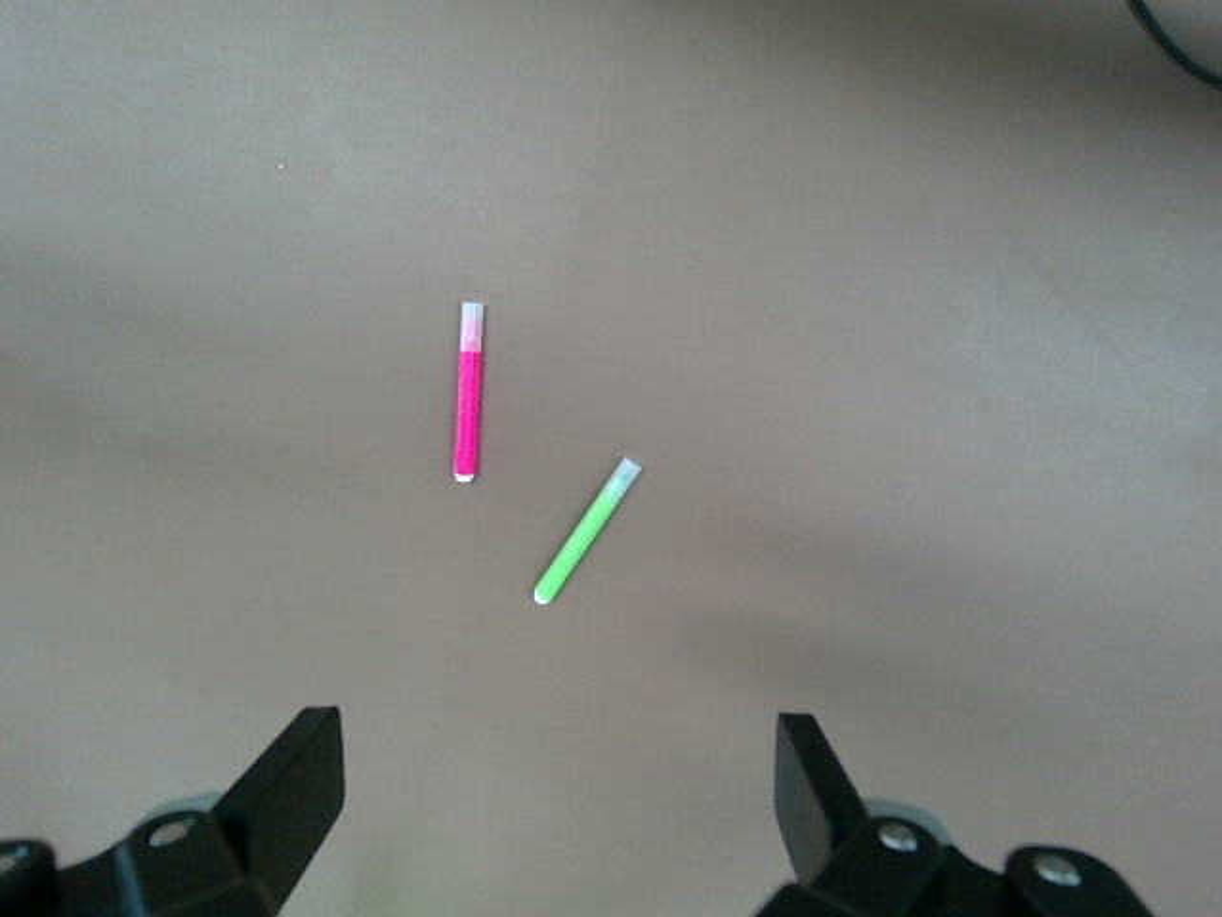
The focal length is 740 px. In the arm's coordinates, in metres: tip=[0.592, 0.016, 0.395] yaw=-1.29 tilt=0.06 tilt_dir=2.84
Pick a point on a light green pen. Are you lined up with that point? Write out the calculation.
Light green pen: at (617, 486)
Where the gripper would land: (614, 451)
Offset right in the picture ≈ 0.002 m
Offset up in the picture ≈ -0.026 m
Picture right, in the arm's axes = (cos(yaw), sin(yaw)) = (cos(-1.29), sin(-1.29)) = (0.277, -0.961)
Picture up, in the arm's axes = (-sin(yaw), cos(yaw)) = (0.961, 0.277)
Move = offset right · picture right + offset up · picture up = 0.002 · (0.277, -0.961) + (-0.026) · (0.961, 0.277) = (-0.024, -0.009) m
Goal = tip + move = (0.592, 0.016) + (-0.024, -0.009) = (0.568, 0.007) m
Distance to move = √((-0.024)² + (-0.009)²) = 0.026 m
Lined up (within 0.02 m)? 0.026 ≥ 0.02, so no
